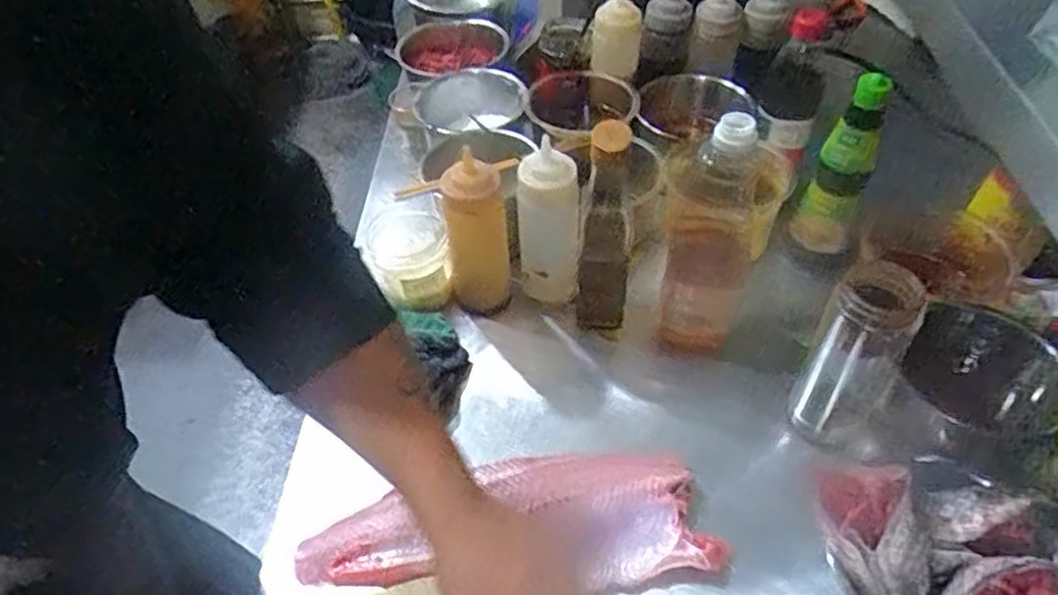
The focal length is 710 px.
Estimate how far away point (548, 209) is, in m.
0.679
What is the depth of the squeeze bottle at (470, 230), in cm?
70.7
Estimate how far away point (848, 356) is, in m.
0.565
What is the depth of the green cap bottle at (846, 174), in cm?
70.1
